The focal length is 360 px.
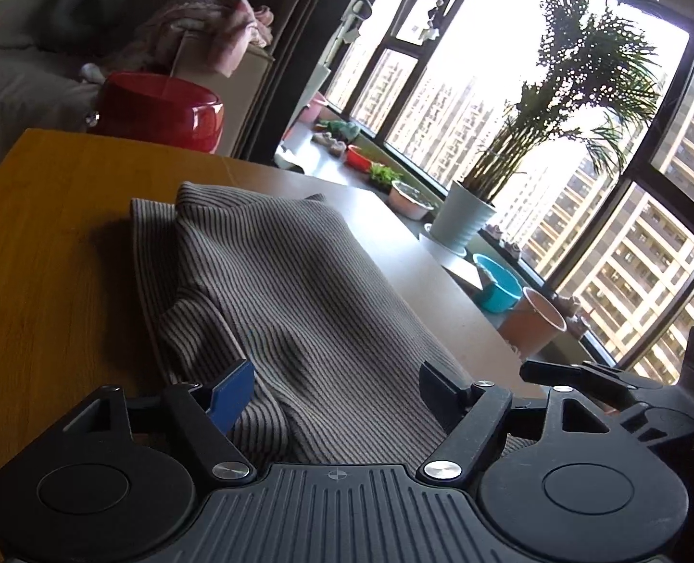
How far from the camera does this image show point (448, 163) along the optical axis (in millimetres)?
2632

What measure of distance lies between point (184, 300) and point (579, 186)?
224.2 cm

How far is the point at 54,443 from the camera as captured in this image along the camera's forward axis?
5.2 cm

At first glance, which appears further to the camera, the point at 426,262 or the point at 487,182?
the point at 487,182

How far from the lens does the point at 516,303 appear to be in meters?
1.645

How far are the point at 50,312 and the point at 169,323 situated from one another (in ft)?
0.272

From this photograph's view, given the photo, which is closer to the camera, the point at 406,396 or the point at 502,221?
the point at 406,396

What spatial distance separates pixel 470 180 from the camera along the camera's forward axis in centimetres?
199.9

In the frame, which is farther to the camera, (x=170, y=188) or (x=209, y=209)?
(x=170, y=188)

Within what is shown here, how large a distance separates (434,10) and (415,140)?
126.2 centimetres

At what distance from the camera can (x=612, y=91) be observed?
1.384 m

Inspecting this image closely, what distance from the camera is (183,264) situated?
0.194 metres

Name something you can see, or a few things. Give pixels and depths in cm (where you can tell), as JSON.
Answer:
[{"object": "grey striped garment", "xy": [286, 274]}, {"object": "blue bowl", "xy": [498, 289], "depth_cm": 170.8}, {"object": "potted palm", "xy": [462, 221], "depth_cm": 199.9}, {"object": "wooden table", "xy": [46, 250], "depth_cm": 18.4}]

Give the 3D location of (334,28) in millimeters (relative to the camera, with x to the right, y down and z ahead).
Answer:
(-42, -1063, 1240)

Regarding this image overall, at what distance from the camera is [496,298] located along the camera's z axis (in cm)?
172.7

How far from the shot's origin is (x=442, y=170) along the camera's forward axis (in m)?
2.691

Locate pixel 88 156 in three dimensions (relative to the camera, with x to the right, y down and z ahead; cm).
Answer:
(-26.9, -13.2, 28.9)

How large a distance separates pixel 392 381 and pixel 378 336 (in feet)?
0.122
